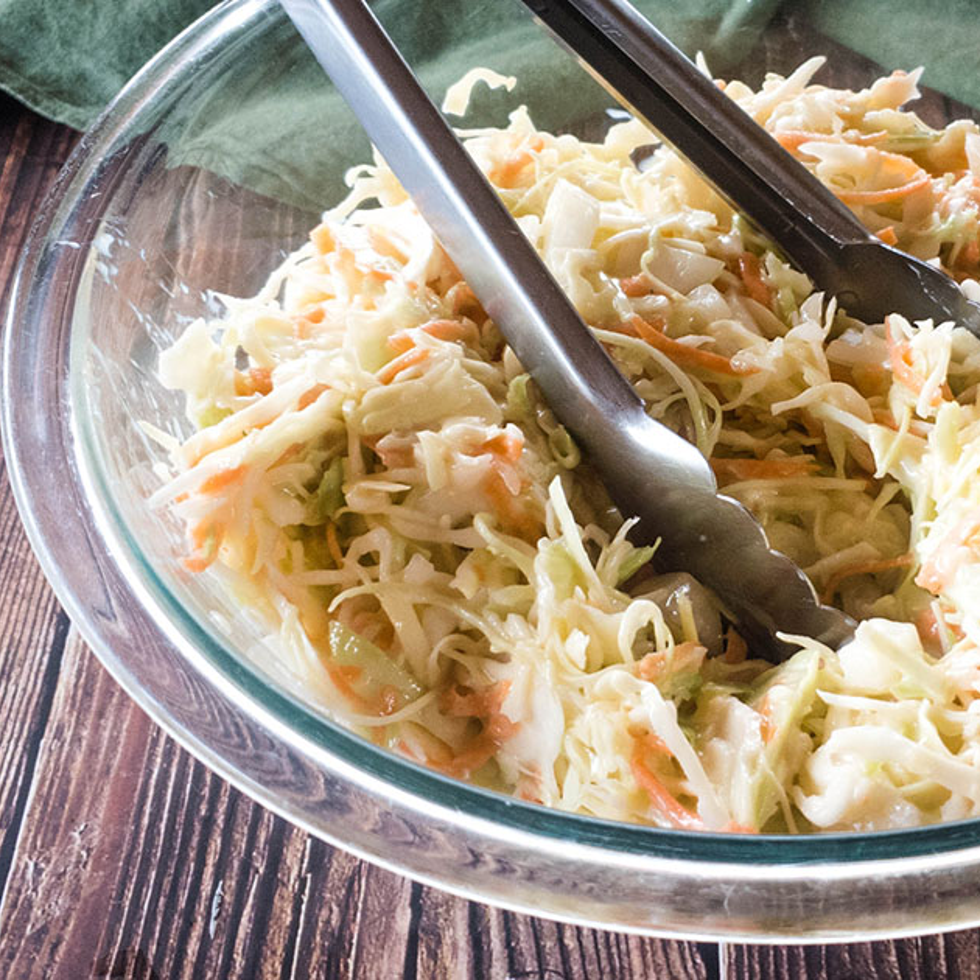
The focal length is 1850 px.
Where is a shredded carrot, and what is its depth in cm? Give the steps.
Location: (682, 349)
Edges: (621, 325), (753, 372)
Size in the image = sqrt((753 - 621)^2 + (372 - 325)^2) = 140 px
Real size: about 2.5 cm
Distance from the camera = focal length * real size / size in the image = 1850 * 2.5 / 140 = 33.0 cm
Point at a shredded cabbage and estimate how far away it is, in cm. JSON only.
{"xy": [815, 441], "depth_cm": 34.1}
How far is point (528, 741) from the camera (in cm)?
30.3
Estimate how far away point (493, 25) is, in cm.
39.0
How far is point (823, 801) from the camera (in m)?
0.283
